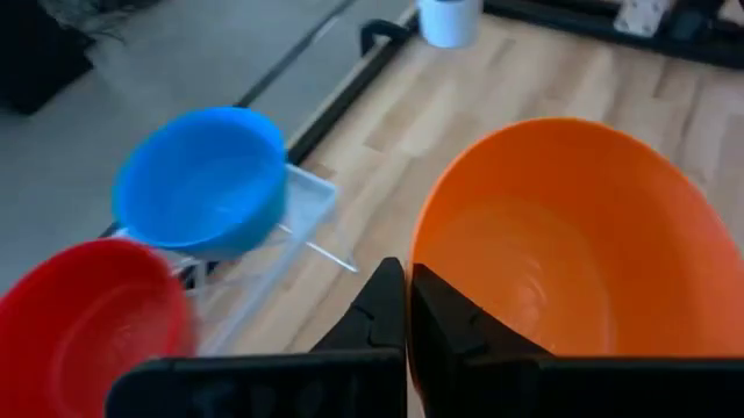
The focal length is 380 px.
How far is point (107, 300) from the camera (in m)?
0.261
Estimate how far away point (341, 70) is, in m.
1.964
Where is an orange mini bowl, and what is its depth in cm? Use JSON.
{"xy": [570, 232], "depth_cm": 15.5}
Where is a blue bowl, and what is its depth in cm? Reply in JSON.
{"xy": [200, 187], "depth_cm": 30.6}
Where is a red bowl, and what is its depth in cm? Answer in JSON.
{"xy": [97, 312], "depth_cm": 26.0}
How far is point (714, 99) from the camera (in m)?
0.484
